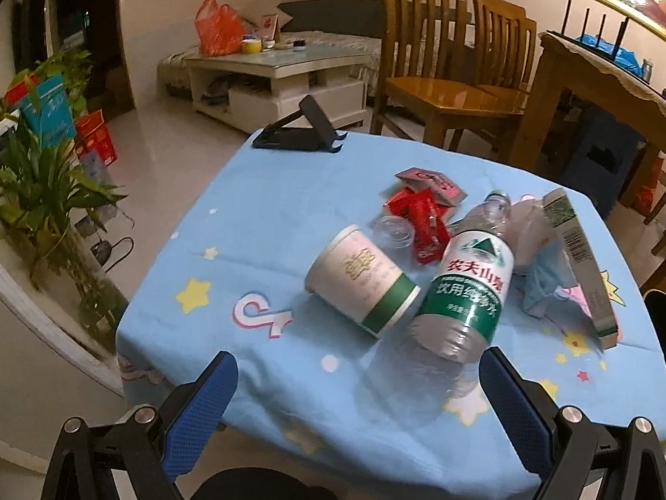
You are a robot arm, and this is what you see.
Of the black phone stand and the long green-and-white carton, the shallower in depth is the long green-and-white carton.
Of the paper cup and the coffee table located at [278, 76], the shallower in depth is the paper cup.
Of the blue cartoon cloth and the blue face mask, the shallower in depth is the blue face mask.
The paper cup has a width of 2.8 in.
